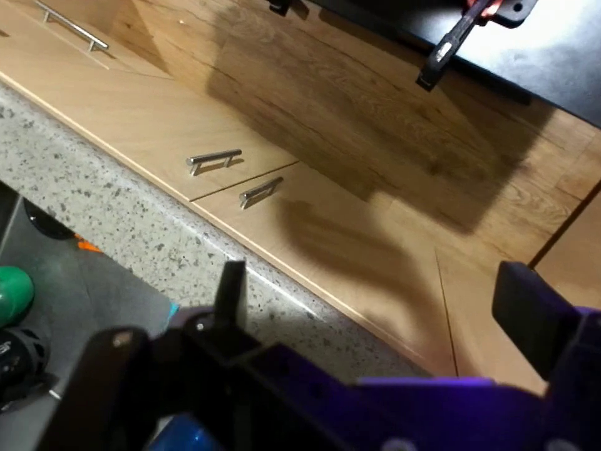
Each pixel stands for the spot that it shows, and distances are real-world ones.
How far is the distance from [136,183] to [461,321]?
54.7 centimetres

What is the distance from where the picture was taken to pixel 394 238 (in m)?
1.06

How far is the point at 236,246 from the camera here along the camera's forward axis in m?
0.49

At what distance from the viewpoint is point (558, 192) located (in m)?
1.25

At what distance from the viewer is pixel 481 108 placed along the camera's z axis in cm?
125.5

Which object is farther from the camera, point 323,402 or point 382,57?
point 382,57

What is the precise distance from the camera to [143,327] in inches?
28.10

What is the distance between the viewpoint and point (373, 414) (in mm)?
77

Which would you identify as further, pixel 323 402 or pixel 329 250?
pixel 329 250

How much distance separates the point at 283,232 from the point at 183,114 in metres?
0.48

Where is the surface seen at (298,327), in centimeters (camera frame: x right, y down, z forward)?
(-0.2, 10.8, 48.3)

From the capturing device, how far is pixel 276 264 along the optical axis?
538mm

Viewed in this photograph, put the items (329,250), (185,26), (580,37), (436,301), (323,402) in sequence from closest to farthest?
(323,402), (580,37), (329,250), (436,301), (185,26)

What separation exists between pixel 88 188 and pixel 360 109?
96.2 centimetres

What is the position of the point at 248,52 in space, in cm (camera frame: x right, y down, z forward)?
(-15.7, -51.6, 136.9)

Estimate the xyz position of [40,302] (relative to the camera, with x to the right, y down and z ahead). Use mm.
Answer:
(-436, 129, 754)

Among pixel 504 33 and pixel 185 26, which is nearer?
pixel 504 33

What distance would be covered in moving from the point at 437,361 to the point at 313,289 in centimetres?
17.1

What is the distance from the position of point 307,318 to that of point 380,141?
940 mm

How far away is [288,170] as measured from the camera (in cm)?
108.9

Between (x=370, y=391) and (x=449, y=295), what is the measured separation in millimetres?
827

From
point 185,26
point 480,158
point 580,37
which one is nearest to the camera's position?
point 580,37

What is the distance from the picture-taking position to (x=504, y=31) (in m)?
0.51
